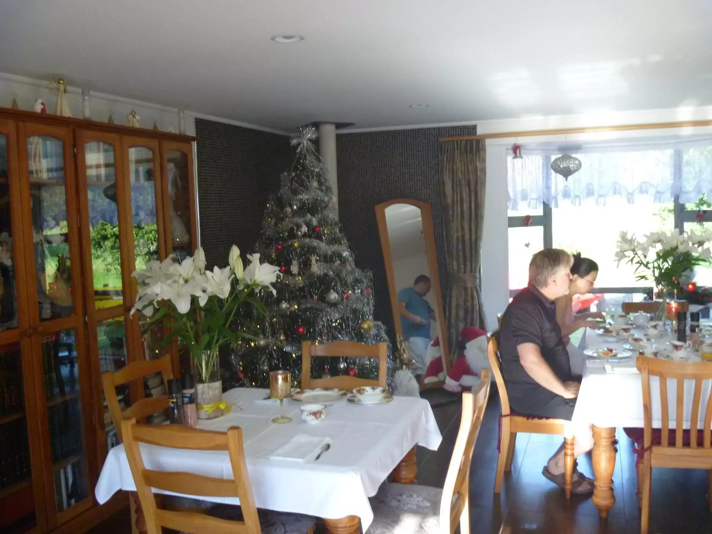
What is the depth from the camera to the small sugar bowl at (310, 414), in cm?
240.6
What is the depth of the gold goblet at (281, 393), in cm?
246.5
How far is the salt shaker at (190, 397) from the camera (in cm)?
236.9
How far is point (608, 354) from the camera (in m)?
3.215
